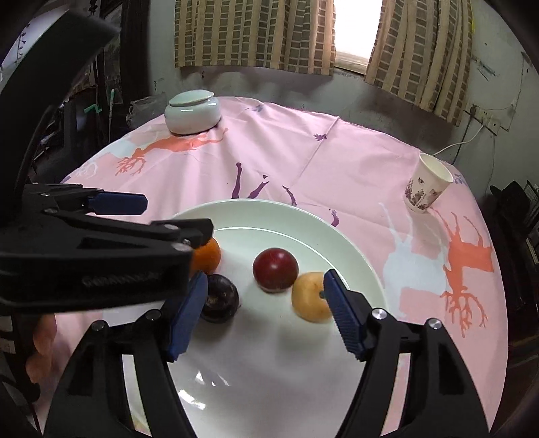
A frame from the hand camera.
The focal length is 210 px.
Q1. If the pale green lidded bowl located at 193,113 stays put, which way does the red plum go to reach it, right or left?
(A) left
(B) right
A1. A

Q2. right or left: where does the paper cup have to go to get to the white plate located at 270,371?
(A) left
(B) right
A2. A

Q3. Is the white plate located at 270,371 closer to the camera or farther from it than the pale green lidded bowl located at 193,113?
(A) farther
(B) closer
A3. B

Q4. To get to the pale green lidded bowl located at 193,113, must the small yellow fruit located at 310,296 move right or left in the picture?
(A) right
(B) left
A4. B

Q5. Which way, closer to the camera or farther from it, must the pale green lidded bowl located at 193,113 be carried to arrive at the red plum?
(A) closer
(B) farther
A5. A

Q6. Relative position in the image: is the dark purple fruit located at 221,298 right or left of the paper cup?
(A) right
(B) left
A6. B

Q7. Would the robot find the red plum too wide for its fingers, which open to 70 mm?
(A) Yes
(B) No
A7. B

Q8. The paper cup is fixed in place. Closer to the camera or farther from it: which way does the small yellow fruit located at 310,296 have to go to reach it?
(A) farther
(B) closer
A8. A

